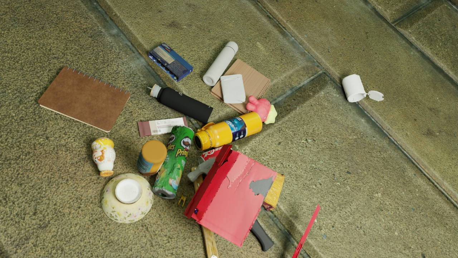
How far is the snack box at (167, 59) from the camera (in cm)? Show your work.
Edges: (155, 47), (186, 75)
Actual span ≈ 15.3 cm
Apparent span = sqrt((186 - 155)^2 + (75 - 47)^2) = 42 px
Focal length ≈ 330 px
Depth = focal length * actual span / apparent span = 330 * 15.3 / 42 = 120.2 cm
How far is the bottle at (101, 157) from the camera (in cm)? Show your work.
Edges: (102, 137), (106, 176)
Actual span ≈ 11.3 cm
Apparent span = sqrt((106 - 102)^2 + (176 - 137)^2) = 39 px
Depth = focal length * actual span / apparent span = 330 * 11.3 / 39 = 95.6 cm
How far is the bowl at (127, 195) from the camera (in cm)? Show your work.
Edges: (101, 198), (153, 198)
Actual span ≈ 14.5 cm
Apparent span = 153 - 101 = 52 px
Depth = focal length * actual span / apparent span = 330 * 14.5 / 52 = 92.0 cm
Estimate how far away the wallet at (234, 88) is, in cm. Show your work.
Edges: (232, 74), (232, 103)
Actual span ≈ 10.6 cm
Apparent span = 103 - 74 = 29 px
Depth = focal length * actual span / apparent span = 330 * 10.6 / 29 = 120.6 cm
